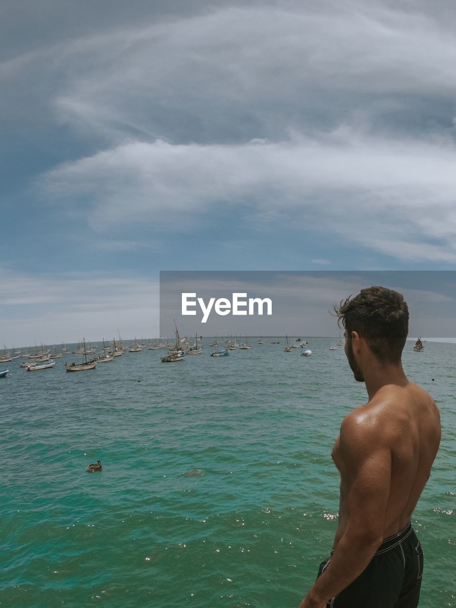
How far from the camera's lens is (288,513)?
10.9m

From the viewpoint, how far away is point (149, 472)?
15.3 meters

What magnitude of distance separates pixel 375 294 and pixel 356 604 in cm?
201

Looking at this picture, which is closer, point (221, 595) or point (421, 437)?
point (421, 437)

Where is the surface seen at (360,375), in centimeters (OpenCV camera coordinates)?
(97, 52, 275)

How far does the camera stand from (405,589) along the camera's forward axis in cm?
266

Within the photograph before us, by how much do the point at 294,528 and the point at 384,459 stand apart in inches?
370

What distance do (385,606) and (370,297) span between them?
202cm

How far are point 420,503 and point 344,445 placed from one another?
37.5 feet

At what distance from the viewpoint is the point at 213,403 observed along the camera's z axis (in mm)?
32281

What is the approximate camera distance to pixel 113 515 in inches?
456

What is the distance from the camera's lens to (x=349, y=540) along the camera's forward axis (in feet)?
7.27

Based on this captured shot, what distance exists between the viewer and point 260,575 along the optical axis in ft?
27.0

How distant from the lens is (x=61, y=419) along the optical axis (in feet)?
97.5

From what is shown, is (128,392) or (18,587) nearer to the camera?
(18,587)

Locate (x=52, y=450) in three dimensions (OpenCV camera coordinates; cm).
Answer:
(-949, 790, 2036)

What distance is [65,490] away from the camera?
46.1ft

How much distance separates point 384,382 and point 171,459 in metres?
16.2

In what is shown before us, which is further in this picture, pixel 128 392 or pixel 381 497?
pixel 128 392

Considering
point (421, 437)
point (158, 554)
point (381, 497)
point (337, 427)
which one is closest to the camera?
point (381, 497)

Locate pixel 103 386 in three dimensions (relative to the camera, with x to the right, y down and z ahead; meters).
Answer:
(-16.84, 11.13, 51.00)

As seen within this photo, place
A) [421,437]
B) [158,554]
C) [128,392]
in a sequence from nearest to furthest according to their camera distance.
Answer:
1. [421,437]
2. [158,554]
3. [128,392]

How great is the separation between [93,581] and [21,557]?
2.56m
